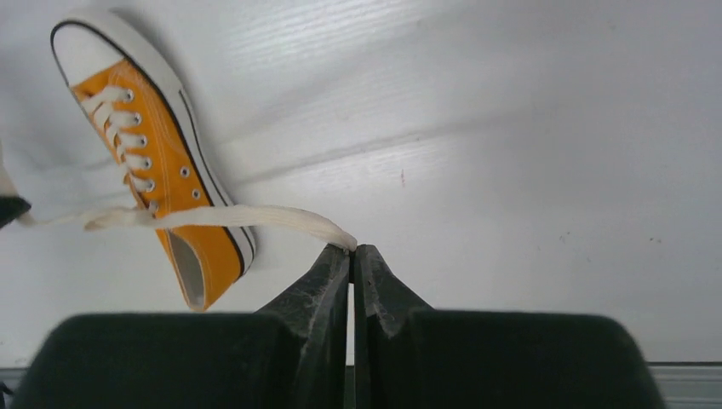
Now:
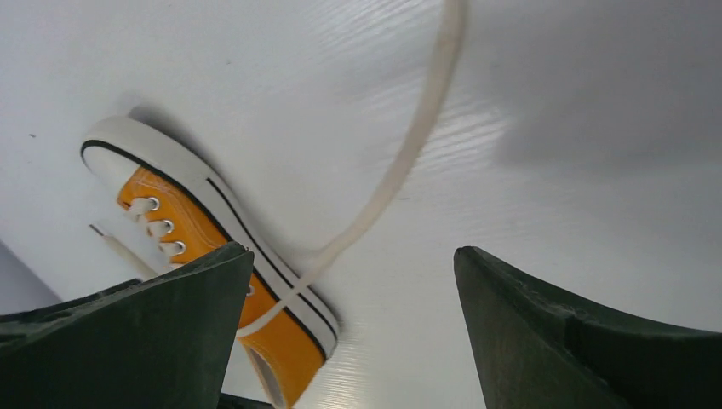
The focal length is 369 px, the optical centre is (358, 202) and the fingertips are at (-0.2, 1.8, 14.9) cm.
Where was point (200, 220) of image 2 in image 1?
[167, 122]
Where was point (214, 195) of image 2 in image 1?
[182, 107]
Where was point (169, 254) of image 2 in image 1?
[126, 145]
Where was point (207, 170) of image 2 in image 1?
[179, 84]
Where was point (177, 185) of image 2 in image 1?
[154, 86]
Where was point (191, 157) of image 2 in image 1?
[167, 68]
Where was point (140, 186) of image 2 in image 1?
[119, 77]
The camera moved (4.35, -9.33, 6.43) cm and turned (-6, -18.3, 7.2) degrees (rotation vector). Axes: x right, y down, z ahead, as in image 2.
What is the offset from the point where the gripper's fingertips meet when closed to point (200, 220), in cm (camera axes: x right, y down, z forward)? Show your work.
Same point in image 1: (167, 122)
Lens distortion: small
Corrected for the turn = (167, 122) rotated by (6, 18.3, -7.2) degrees = (286, 107)
Parallax in y = 107 - 220 = -113 px
Pixels from centre = 107 - 202 = -95 px
Depth = (focal length * move down - pixels from centre * move ahead) / parallax = (369 * (-9.33) - (-95) * 6.43) / (-113) = (-3442.77 - (-610.85)) / (-113) = -2831.92 / (-113) = 25.1 cm
Right of the camera = (x - centre x) * depth / focal length = (200 - 358) * 25.1 / 369 = -10.7 cm
Down from the camera = (y - centre y) * depth / focal length = (220 - 202) * 25.1 / 369 = 1.2 cm
Offset = (right, down, depth) - fingertips = (-10.7, 1.2, 25.1) - (-0.2, 1.8, 14.9) = (-10.5, -0.6, 10.2) cm
Is that point where the fingertips would close? no
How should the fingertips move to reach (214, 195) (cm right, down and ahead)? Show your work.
Same point in image 1: (182, 107)
Lens distortion: small
Corrected for the turn = (182, 107) rotated by (6, 18.3, -7.2) degrees = (297, 90)
Parallax in y = 90 - 195 = -105 px
Pixels from centre = 90 - 202 = -112 px
Depth = (focal length * move down - pixels from centre * move ahead) / parallax = (369 * (-9.33) - (-112) * 6.43) / (-105) = (-3442.77 - (-720.16)) / (-105) = -2722.61 / (-105) = 25.9 cm
Right of the camera = (x - centre x) * depth / focal length = (214 - 358) * 25.9 / 369 = -10.1 cm
Down from the camera = (y - centre y) * depth / focal length = (195 - 202) * 25.9 / 369 = -0.5 cm
Offset = (right, down, depth) - fingertips = (-10.1, -0.5, 25.9) - (-0.2, 1.8, 14.9) = (-9.9, -2.3, 11.0) cm
Is that point where the fingertips would close? no
